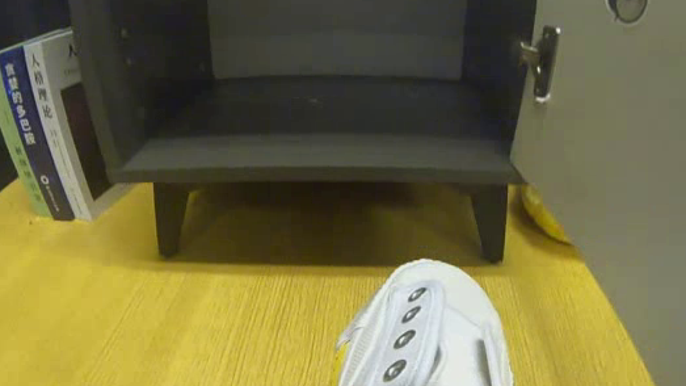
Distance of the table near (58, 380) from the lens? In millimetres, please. 259
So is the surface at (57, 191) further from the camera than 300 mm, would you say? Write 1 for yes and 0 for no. 1
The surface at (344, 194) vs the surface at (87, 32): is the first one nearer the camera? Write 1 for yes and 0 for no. 0
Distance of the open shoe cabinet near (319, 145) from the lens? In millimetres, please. 352
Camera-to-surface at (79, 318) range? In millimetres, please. 323
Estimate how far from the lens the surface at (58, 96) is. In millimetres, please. 382
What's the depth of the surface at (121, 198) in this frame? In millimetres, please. 516
